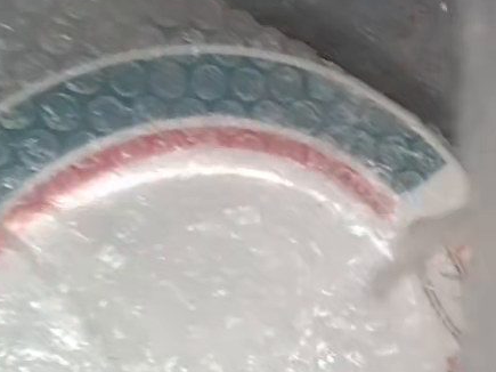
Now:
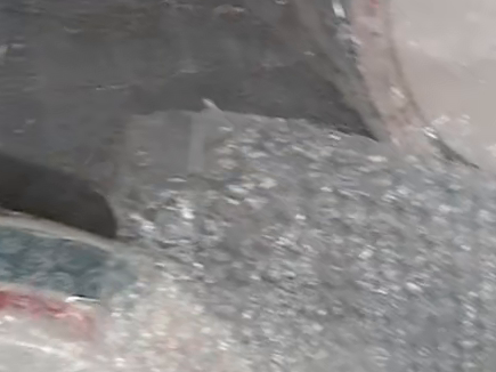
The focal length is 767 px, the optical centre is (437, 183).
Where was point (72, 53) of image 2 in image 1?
out of view
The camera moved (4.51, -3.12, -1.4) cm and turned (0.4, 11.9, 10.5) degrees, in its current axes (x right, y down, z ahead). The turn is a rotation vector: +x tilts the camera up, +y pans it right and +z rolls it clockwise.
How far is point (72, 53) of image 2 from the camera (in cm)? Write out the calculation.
Same point in image 1: out of view, so can't triangulate
Depth by eye: about 26.3 cm
